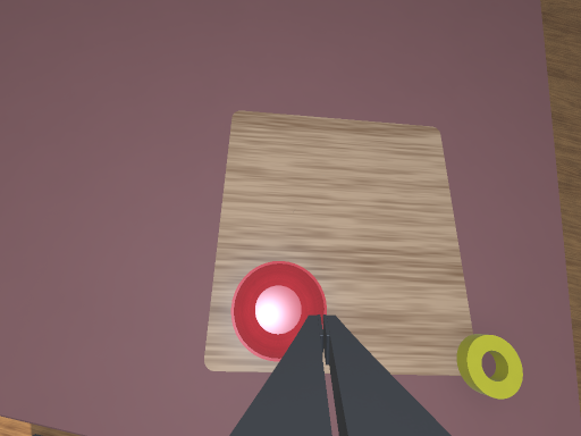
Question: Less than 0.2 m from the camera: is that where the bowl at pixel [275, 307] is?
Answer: no

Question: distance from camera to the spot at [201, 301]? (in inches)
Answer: The camera is 13.5 in from the spot at [201, 301].

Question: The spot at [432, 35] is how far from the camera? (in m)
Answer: About 0.523 m.

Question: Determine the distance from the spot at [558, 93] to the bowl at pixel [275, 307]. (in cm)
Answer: 209.1 cm or so.

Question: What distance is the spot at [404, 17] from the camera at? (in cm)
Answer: The spot at [404, 17] sits about 53.2 cm away.

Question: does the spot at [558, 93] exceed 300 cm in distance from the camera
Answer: no

